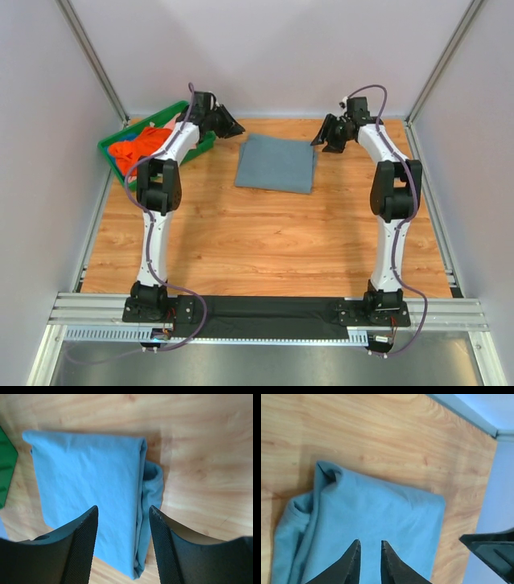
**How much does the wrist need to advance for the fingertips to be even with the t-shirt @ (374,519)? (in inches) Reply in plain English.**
Still 3.2 inches.

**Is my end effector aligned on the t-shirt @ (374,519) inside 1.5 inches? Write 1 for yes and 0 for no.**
0

